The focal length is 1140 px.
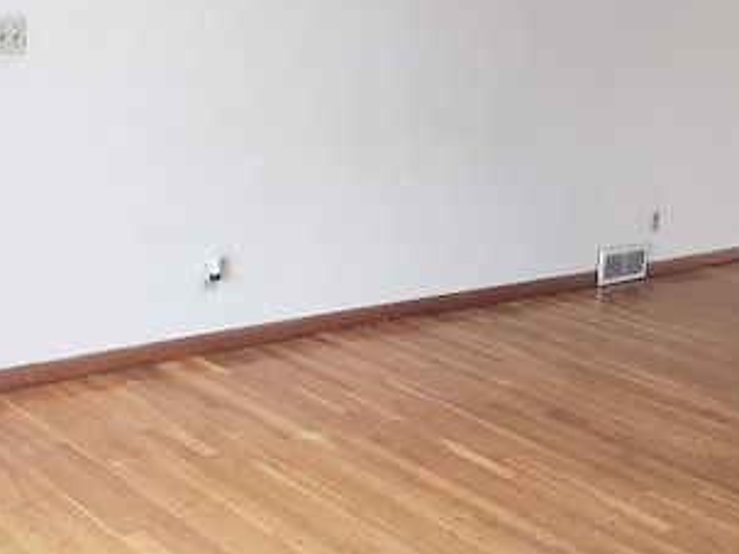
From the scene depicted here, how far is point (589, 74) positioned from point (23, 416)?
128 inches

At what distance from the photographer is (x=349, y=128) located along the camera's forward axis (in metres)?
4.69

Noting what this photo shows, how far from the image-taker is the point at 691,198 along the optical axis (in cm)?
637

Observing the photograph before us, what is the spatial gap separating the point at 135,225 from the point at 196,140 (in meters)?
0.39

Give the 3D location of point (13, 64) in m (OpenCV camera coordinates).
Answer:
(-1.16, -0.69, 3.68)

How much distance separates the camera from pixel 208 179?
4279 mm

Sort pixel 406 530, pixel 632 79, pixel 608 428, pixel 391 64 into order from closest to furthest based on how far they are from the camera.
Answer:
pixel 406 530 → pixel 608 428 → pixel 391 64 → pixel 632 79

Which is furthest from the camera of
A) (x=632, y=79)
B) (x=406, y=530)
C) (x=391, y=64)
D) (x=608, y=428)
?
(x=632, y=79)

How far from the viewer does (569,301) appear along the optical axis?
18.5 ft

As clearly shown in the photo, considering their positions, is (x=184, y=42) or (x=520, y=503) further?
(x=184, y=42)

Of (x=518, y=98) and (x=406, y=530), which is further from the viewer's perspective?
(x=518, y=98)

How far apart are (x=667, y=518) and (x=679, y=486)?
10.0 inches

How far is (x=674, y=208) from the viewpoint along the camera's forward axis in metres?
6.31

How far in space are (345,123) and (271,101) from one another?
0.39 meters

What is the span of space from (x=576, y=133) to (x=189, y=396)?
8.54 feet

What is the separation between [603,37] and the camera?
5.62m

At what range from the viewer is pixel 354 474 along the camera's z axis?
3447 mm

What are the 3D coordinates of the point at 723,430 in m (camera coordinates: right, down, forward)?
(1.24, 0.54, 4.03)

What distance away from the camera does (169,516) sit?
3093mm

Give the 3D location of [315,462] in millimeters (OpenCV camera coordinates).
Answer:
(-166, 570, 3512)

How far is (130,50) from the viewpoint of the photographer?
3.96 metres

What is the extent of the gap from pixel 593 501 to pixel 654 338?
6.08ft

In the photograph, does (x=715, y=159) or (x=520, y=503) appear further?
(x=715, y=159)
